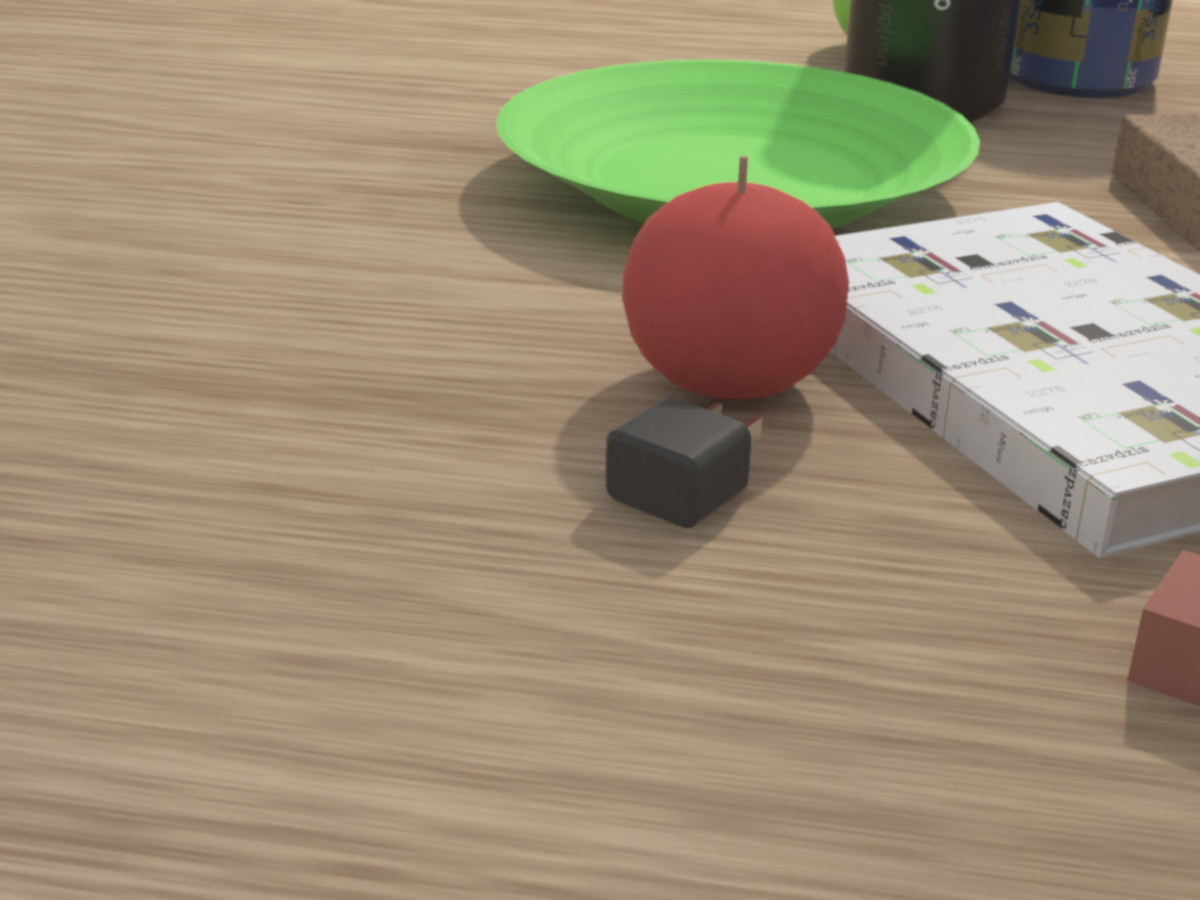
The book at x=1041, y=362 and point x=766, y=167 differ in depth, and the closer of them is the book at x=1041, y=362.
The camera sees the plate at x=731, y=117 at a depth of 0.68 m.
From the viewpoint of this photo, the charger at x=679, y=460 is 0.40 m away.
